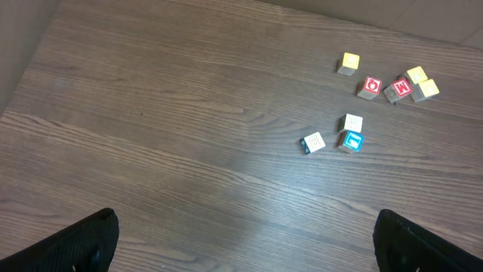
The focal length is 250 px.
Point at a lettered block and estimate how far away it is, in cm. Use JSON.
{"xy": [370, 90], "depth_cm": 46.3}
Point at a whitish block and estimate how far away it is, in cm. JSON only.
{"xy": [312, 143], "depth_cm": 44.0}
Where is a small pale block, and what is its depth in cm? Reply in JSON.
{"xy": [351, 121], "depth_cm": 44.9}
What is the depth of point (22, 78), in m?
0.505
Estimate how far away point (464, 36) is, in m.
0.494
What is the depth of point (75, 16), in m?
0.538
